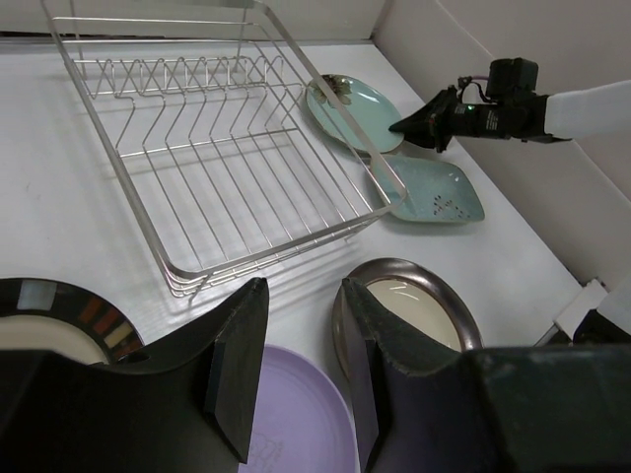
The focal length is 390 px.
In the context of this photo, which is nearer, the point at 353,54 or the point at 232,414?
the point at 232,414

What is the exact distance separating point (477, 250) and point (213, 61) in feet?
1.806

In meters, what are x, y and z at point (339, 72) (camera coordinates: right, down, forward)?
(0.043, -0.344, 0.779)

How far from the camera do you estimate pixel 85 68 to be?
1.752 feet

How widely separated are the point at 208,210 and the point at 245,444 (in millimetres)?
410

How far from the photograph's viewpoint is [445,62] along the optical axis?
83.4 cm

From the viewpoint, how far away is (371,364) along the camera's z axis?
0.240ft

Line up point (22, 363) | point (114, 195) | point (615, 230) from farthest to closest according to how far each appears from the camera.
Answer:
point (615, 230), point (114, 195), point (22, 363)

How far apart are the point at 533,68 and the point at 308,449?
62.4 cm

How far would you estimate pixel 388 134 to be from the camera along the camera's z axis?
2.336ft

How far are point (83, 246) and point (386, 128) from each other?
538 mm

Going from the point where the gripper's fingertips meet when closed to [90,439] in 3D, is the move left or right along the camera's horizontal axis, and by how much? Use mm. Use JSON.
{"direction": "left", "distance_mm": 19}

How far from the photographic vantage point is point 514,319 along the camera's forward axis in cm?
59.9

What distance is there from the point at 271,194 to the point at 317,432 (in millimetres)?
308

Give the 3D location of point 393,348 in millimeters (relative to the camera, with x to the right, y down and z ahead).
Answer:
(15, 22, 78)

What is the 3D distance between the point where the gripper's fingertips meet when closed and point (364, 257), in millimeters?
405

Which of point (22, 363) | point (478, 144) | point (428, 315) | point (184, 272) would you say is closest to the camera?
point (22, 363)

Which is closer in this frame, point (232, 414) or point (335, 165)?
point (232, 414)

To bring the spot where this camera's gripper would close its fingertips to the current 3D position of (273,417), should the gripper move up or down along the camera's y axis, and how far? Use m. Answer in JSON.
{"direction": "down", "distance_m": 0.159}

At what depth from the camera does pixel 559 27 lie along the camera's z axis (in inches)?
26.10

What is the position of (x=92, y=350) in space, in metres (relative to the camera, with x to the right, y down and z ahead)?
(-0.208, 0.099, 0.351)

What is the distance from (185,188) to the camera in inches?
19.37

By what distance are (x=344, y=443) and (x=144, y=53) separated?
2.018ft

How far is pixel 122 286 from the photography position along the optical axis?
40.1cm

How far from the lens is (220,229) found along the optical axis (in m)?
0.481

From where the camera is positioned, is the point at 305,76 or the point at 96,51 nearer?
the point at 96,51

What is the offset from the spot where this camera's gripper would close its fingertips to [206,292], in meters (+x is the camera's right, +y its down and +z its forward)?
(-0.120, 0.040, 0.284)
